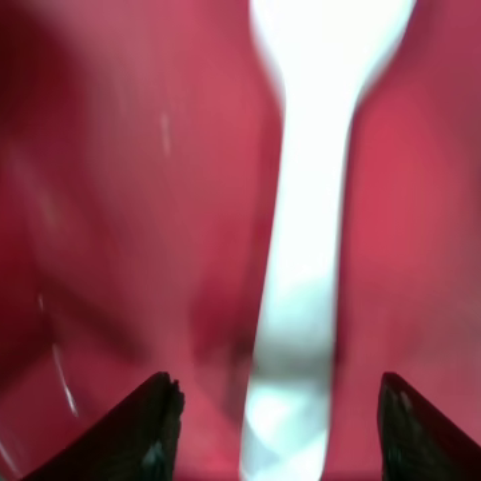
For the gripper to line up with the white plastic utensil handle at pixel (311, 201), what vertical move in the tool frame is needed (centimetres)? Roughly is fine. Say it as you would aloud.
Four centimetres up
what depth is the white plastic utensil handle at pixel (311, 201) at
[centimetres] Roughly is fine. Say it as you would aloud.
Nine centimetres
